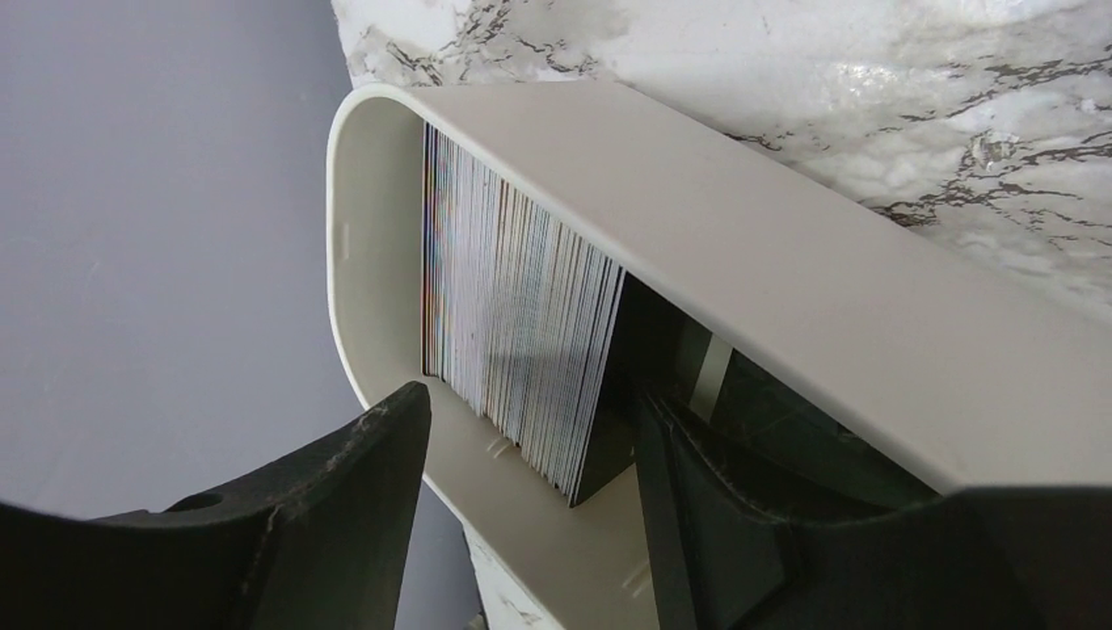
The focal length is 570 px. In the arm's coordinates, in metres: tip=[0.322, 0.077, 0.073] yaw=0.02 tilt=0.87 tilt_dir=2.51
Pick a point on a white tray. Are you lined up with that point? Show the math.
White tray: pixel (786, 236)
Where the gripper would land if lowered vertically: (546, 387)
Gap right in the image ≈ 0.052 m
Gap up in the image ≈ 0.048 m
Image right, in the arm's axes = (cos(yaw), sin(yaw)) = (cos(0.02), sin(0.02)) = (1.000, 0.020)
Image up, in the arm's axes = (-sin(yaw), cos(yaw)) = (-0.020, 1.000)
Move = gap right * image right + gap up * image up = 0.052 * (1.000, 0.020) + 0.048 * (-0.020, 1.000) = (0.051, 0.049) m
New position = tip + move = (0.322, 0.077) + (0.051, 0.049) = (0.373, 0.126) m
Length of the move = sqrt(0.051^2 + 0.049^2) = 0.071 m
Lined up (within 0.02 m)? 0.071 >= 0.02, so no
